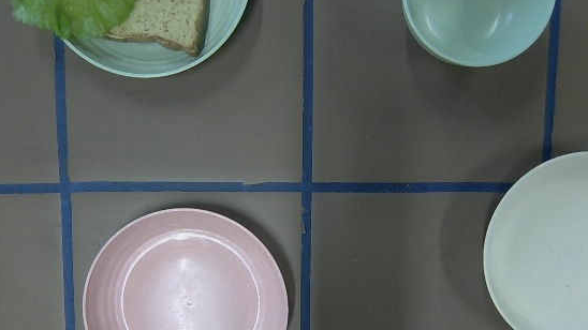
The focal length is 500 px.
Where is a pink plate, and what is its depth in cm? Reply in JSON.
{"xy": [187, 306], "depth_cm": 52.2}
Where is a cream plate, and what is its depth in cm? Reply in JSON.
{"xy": [559, 234], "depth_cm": 50.6}
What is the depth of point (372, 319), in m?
0.53
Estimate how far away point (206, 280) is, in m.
0.52
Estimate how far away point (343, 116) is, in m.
0.50
